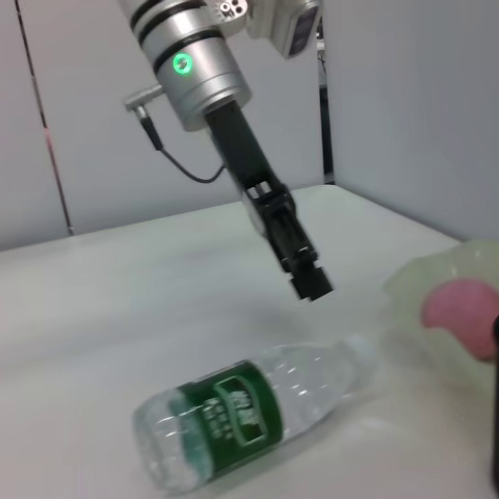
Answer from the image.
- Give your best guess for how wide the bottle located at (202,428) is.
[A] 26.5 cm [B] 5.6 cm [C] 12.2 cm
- [B]
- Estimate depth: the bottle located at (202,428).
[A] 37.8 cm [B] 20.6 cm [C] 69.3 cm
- [A]
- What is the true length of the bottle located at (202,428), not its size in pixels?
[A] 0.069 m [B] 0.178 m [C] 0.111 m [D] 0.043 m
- [B]
